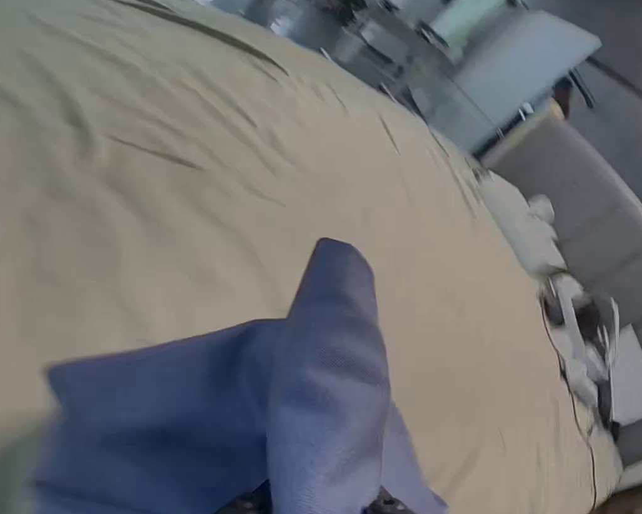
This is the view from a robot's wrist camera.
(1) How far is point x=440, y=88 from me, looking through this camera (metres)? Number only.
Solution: 3.583
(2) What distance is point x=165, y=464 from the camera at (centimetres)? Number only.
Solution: 13.2
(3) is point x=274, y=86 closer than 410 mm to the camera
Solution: No.
